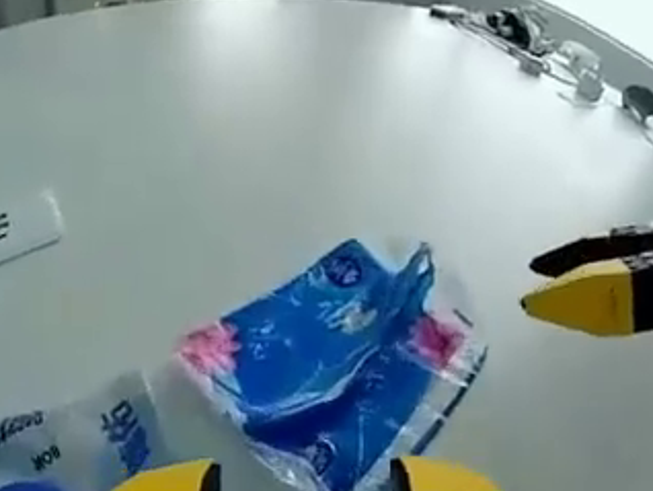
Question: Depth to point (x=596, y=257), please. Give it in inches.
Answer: 7

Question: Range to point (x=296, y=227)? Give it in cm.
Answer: 27

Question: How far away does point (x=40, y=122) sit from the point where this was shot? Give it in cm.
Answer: 31

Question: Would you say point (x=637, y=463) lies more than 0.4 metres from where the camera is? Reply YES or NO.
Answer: NO

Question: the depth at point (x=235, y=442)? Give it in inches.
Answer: 6

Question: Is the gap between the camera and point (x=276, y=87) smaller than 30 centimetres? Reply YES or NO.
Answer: NO

